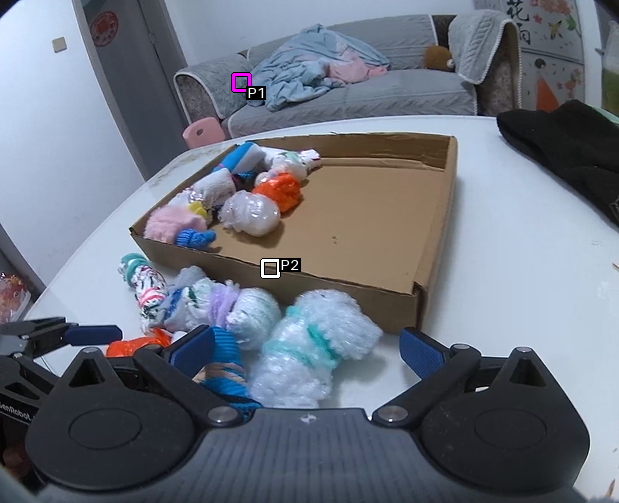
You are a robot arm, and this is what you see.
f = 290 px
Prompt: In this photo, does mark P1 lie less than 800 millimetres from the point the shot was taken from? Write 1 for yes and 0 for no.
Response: 0

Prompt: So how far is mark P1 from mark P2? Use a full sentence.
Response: A straight line from mark P1 to mark P2 would be 1615 millimetres long.

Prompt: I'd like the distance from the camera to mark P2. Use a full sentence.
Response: Mark P2 appears at a camera distance of 188 millimetres.

